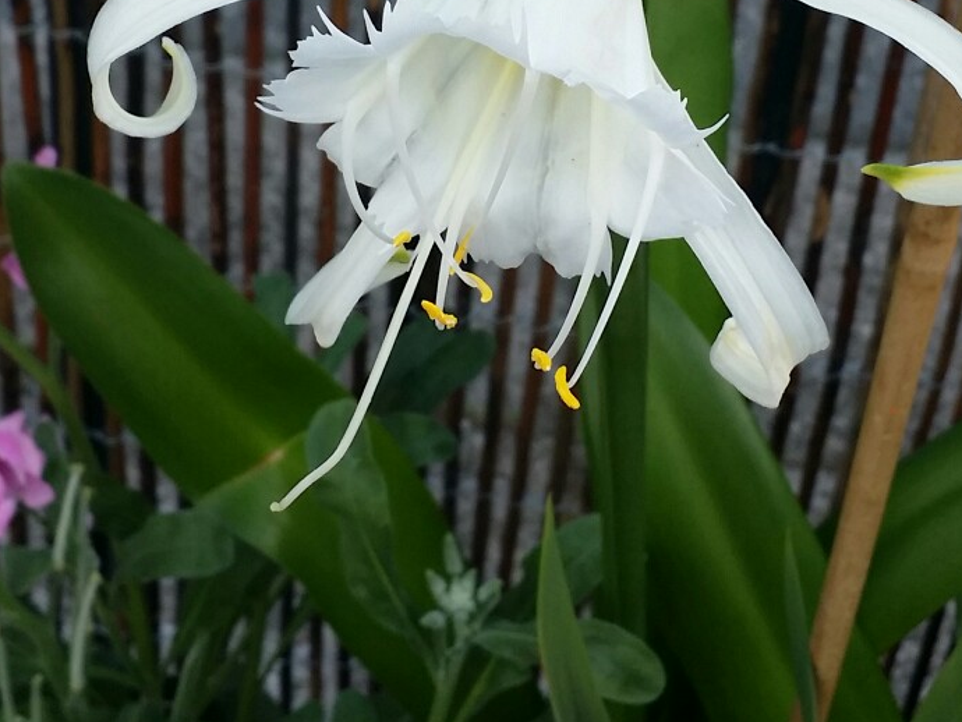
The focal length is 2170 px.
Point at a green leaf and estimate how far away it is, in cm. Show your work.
Location: (212, 395)
Opposite edges: (16, 165), (430, 696)
Size in the image = √((430 − 16)² + (696 − 165)²) = 673 px
True size ≈ 13.6 cm
Distance from the camera = focal length × true size / size in the image = 2170 × 13.6 / 673 = 43.9 cm
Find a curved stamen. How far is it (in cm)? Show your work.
Location: (594, 234)
Opposite edges: (544, 371), (597, 98)
Size in the image = √((597 − 544)² + (371 − 98)²) = 278 px
True size ≈ 3.9 cm
Distance from the camera = focal length × true size / size in the image = 2170 × 3.9 / 278 = 30.4 cm
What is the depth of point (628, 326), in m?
0.334
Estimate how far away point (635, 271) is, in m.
0.325
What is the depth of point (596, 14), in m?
0.288
